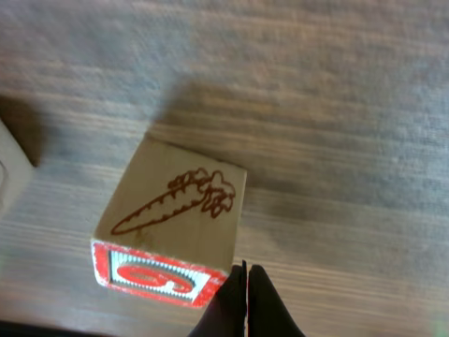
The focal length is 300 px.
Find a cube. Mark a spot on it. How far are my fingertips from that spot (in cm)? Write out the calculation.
Where the fingertips would meet: at (246, 279), depth: about 9.5 cm
Cube: at (163, 240), depth: about 6.8 cm
Forward = object depth - fingertip depth = 6.8 - 9.5 = -2.7 cm
Right of the fingertips: about -1.8 cm
Down from the fingertips: about -1.9 cm
Total distance = sqrt(forward^2 + right^2 + down^2) = sqrt((-2.7)^2 + (-1.8)^2 + (-1.9)^2) = 3.8 cm
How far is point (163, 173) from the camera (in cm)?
7.6
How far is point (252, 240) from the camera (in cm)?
11.3
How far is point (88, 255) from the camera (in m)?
0.144
